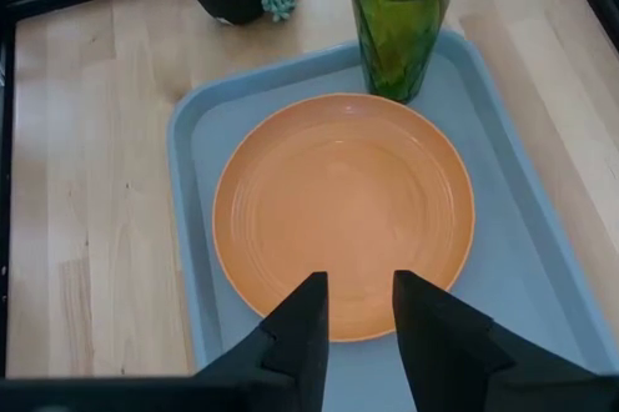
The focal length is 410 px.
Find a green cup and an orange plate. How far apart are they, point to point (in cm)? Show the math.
Green cup: at (397, 24), depth ≈ 33.1 cm
Orange plate: at (345, 200), depth ≈ 41.4 cm
Gap across the image ≈ 14.5 cm
Depth gap = 41.4 - 33.1 = 8.3 cm
Total distance = √(gap across the image² + depth gap²) = √(14.5² + 8.3²) = 16.7 cm
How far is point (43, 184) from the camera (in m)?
0.476
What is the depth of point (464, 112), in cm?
43.9
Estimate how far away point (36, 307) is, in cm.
42.9
